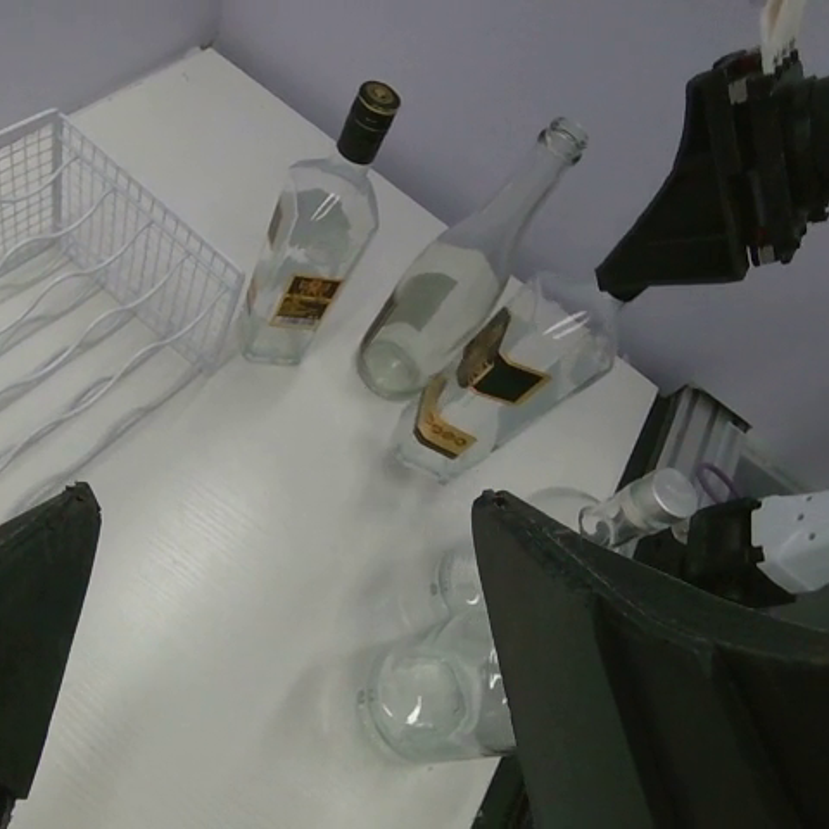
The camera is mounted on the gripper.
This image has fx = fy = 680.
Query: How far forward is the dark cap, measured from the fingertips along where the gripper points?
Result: That'd be 34.9 centimeters.
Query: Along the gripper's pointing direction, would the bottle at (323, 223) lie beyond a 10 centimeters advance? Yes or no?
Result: yes
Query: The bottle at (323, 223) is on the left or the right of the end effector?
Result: Right, I think.
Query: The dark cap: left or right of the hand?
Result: I'm going with right.
